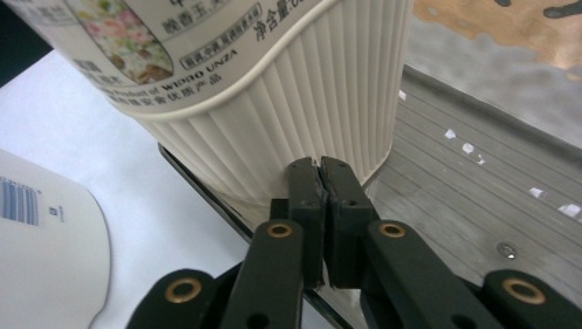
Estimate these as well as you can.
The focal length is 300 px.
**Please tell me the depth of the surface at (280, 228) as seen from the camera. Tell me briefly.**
71 mm or so.

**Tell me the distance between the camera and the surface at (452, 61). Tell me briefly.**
Depth: 179 mm.

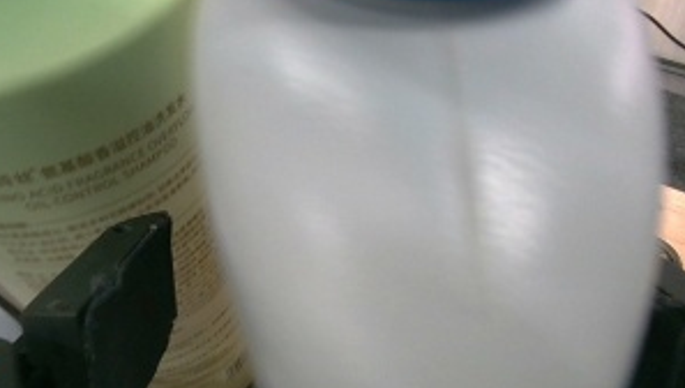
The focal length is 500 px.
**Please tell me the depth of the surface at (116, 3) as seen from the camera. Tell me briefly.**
89 mm or so.

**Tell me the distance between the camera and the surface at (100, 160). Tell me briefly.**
Depth: 95 mm.

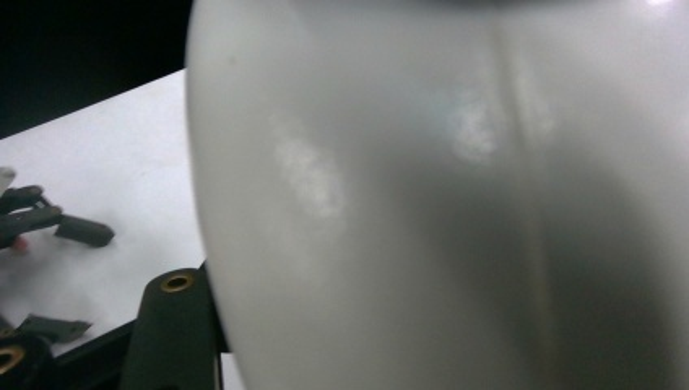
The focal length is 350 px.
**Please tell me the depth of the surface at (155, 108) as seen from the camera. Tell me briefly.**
446 mm or so.

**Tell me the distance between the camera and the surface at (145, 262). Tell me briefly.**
Depth: 314 mm.

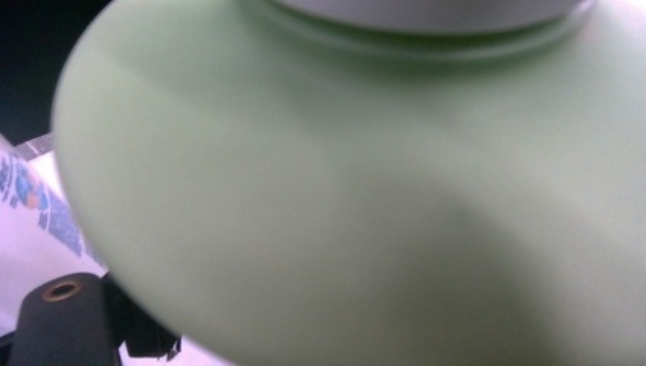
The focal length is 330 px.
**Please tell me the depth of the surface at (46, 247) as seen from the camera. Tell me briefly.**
186 mm or so.

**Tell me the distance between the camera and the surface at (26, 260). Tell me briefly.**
Depth: 172 mm.

